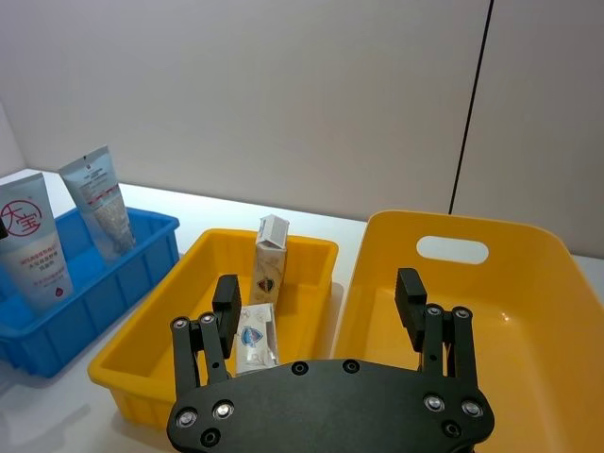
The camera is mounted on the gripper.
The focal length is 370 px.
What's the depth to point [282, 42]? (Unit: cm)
That's 55 cm.

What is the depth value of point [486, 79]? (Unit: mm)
491 mm, roughly.

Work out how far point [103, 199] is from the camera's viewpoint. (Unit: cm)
Close to 47 cm.

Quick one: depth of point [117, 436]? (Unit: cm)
About 34 cm from the camera.

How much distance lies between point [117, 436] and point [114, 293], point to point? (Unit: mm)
Just about 164 mm.

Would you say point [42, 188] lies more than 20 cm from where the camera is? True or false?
true

